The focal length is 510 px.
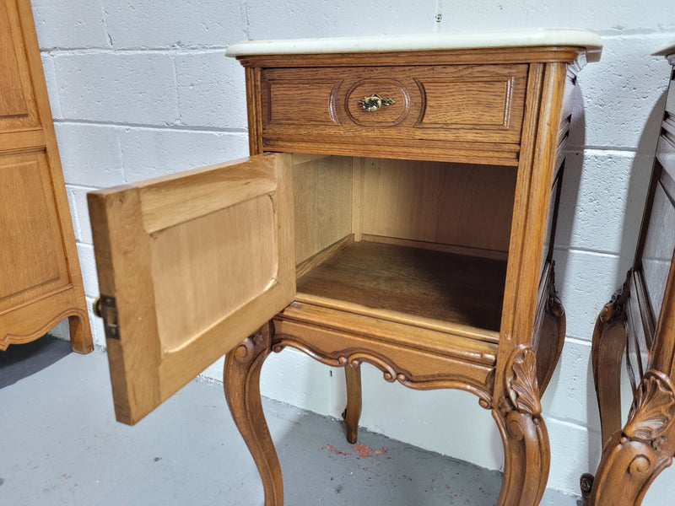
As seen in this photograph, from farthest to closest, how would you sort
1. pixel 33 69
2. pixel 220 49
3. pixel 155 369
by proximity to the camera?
pixel 33 69 > pixel 220 49 > pixel 155 369

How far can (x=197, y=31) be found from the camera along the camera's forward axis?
1.42 m

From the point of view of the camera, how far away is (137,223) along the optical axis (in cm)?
56

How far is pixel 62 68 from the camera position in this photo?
66.3 inches

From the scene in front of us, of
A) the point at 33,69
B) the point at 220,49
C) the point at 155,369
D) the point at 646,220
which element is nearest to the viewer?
the point at 155,369

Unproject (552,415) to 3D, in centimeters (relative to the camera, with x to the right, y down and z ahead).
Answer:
(55, 42, 130)

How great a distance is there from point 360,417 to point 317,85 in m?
1.08

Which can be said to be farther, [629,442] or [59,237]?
[59,237]

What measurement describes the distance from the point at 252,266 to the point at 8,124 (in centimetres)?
128

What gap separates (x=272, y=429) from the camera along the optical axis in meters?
1.54

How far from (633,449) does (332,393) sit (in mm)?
983

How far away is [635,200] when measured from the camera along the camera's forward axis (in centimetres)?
108

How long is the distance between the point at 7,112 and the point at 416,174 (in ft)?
4.29

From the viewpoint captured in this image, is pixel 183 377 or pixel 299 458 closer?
pixel 183 377

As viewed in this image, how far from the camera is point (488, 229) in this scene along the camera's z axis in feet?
3.95

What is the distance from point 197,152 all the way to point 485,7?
90cm

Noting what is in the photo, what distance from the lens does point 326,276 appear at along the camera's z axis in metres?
1.07

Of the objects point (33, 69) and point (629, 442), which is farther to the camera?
point (33, 69)

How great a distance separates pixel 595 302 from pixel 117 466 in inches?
51.0

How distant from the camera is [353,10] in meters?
1.23

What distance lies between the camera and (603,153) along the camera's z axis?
1.08 metres

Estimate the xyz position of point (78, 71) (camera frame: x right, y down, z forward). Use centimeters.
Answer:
(-85, -59, 165)

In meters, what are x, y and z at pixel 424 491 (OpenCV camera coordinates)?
(0.23, 0.62, 1.30)
